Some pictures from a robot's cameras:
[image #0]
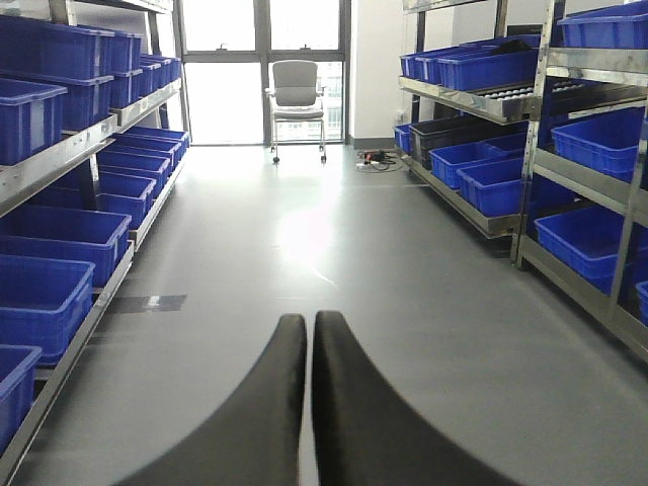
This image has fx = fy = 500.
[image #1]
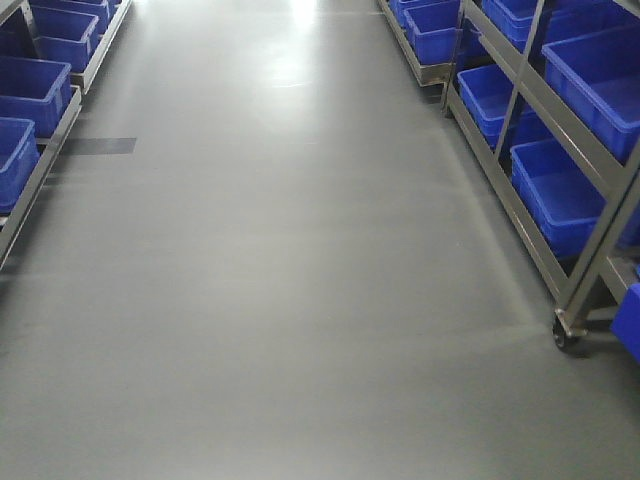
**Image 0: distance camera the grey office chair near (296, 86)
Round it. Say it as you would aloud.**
Four hundred seventy-three centimetres.

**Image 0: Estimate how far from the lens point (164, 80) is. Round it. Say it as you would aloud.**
Three hundred twelve centimetres.

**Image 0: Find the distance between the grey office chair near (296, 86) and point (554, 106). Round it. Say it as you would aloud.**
Two hundred ninety-three centimetres.

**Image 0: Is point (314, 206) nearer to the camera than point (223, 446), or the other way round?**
Point (223, 446).

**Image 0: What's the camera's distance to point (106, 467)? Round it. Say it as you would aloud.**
One hundred twenty-eight centimetres.

